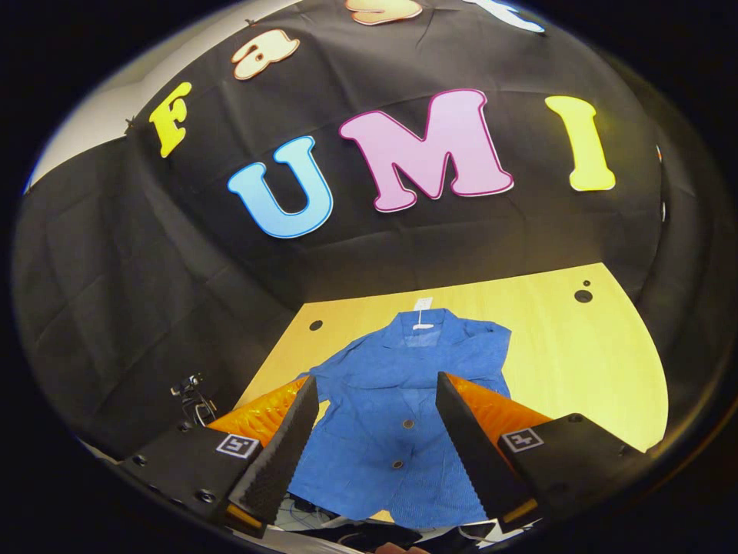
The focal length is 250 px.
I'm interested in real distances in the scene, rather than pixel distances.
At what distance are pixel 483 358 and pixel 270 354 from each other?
2.224 feet

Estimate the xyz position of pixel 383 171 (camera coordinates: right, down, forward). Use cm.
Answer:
(3.7, -29.0, 55.0)

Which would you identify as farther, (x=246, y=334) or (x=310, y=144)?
(x=246, y=334)

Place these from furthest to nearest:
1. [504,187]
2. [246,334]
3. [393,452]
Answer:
[246,334]
[504,187]
[393,452]

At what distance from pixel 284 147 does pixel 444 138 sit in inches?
15.75

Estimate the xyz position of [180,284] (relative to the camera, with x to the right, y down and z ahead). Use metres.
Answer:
(-0.779, 0.028, 0.798)

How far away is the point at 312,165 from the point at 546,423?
67.2 centimetres

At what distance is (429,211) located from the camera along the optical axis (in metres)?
0.602

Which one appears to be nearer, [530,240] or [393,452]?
[393,452]

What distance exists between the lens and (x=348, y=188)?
600 mm

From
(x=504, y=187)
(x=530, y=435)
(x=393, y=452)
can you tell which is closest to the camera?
(x=530, y=435)

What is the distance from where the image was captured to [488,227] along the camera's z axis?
0.593 metres

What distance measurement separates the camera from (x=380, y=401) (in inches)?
18.83

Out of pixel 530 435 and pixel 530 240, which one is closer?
pixel 530 435

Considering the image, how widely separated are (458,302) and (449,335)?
0.459 feet

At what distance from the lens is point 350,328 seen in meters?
0.759

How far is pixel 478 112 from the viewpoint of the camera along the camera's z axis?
1.286 ft

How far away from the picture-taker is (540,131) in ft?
1.217

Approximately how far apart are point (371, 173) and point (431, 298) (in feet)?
1.483

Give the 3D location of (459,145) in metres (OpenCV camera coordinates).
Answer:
(0.207, -0.343, 0.464)

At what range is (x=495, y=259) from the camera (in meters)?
0.655

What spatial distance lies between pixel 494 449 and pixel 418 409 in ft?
1.438

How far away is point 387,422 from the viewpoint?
41.8 centimetres
